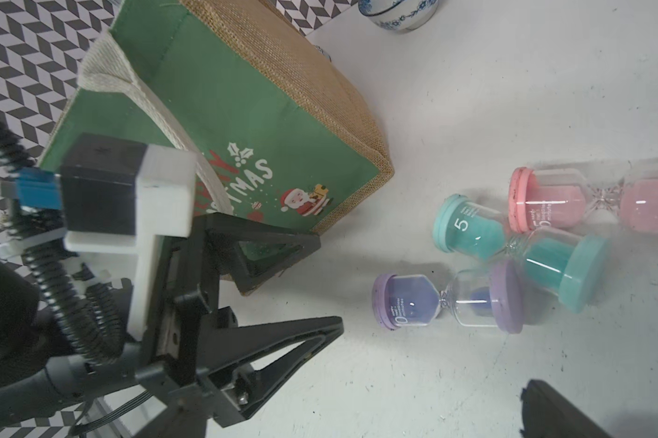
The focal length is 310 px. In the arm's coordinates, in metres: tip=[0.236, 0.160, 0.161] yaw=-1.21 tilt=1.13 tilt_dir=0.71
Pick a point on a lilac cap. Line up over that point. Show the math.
Lilac cap: at (506, 294)
Spot straight below the gripper: (488, 420)
Gap right in the picture ≈ 0.034 m
Gap up in the picture ≈ 0.062 m
Picture right, in the arm's axes = (cos(yaw), sin(yaw)) = (cos(-1.21), sin(-1.21)) = (0.353, -0.936)
Picture up, in the arm's axes = (-sin(yaw), cos(yaw)) = (0.936, 0.353)
Move = gap right · picture right + gap up · picture up = 0.034 · (0.353, -0.936) + 0.062 · (0.936, 0.353) = (0.070, -0.010) m
New position = tip + move = (0.236, 0.160) + (0.070, -0.010) = (0.306, 0.150) m
Distance to move = √(0.070² + (-0.010)²) = 0.071 m
Lined up already (within 0.02 m)? 0.071 ≥ 0.02, so no
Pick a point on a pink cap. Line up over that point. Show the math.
Pink cap: at (522, 174)
Spot straight below the gripper: (488, 420)
Gap right in the picture ≈ 0.063 m
Gap up in the picture ≈ 0.136 m
Picture right, in the arm's axes = (cos(yaw), sin(yaw)) = (cos(-1.21), sin(-1.21)) = (0.353, -0.936)
Picture up, in the arm's axes = (-sin(yaw), cos(yaw)) = (0.936, 0.353)
Move = gap right · picture right + gap up · picture up = 0.063 · (0.353, -0.936) + 0.136 · (0.936, 0.353) = (0.150, -0.011) m
New position = tip + move = (0.236, 0.160) + (0.150, -0.011) = (0.386, 0.149) m
Distance to move = √(0.150² + (-0.011)²) = 0.150 m
Lined up already (within 0.02 m)? 0.150 ≥ 0.02, so no
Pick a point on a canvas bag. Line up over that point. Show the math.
Canvas bag: at (201, 75)
Spot straight below the gripper: (488, 420)
Gap right in the picture ≈ -0.099 m
Gap up in the picture ≈ 0.194 m
Picture right, in the arm's axes = (cos(yaw), sin(yaw)) = (cos(-1.21), sin(-1.21)) = (0.353, -0.936)
Picture up, in the arm's axes = (-sin(yaw), cos(yaw)) = (0.936, 0.353)
Move = gap right · picture right + gap up · picture up = -0.099 · (0.353, -0.936) + 0.194 · (0.936, 0.353) = (0.147, 0.161) m
New position = tip + move = (0.236, 0.160) + (0.147, 0.161) = (0.383, 0.321) m
Distance to move = √(0.147² + 0.161²) = 0.218 m
Lined up already (within 0.02 m)? 0.218 ≥ 0.02, so no
